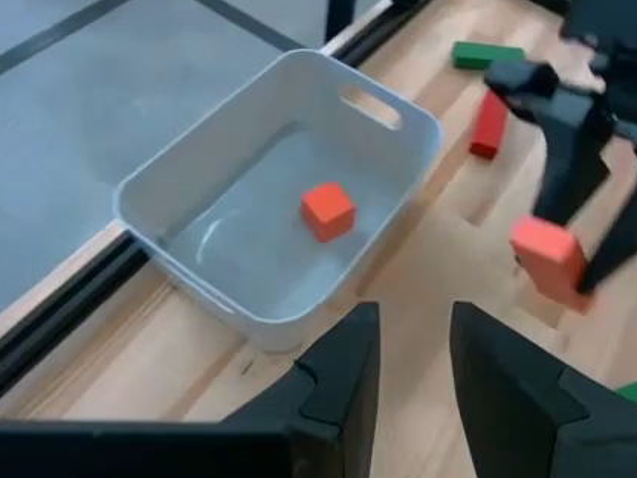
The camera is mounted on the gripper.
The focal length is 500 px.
The distance from the camera to pixel column 411, row 211 is 40.1 cm.
As the crow flies, pixel column 457, row 242 to the red block near column 489, row 122 is 13.0 cm.
A straight line from pixel column 411, row 211 to pixel column 336, row 177 would be 6.8 cm long.
Taking depth into account, pixel column 231, row 202 and pixel column 297, row 226 are 5.4 cm apart.
Of pixel column 465, row 156 and pixel column 486, row 426, the one with the larger depth is pixel column 465, row 156.
The depth of the red block near column 489, row 122 is 44.0 cm.
The depth of pixel column 457, row 242 is 38.8 cm.
